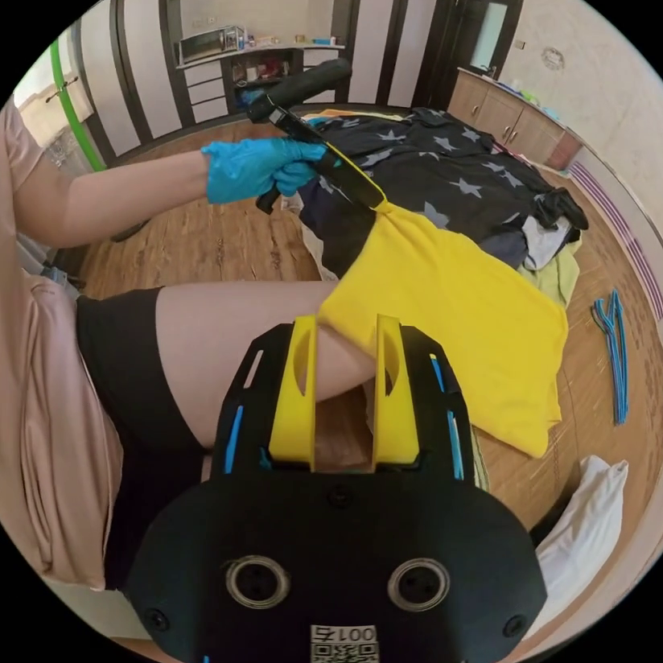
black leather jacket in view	No
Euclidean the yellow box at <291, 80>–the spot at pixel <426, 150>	No yellow box visible
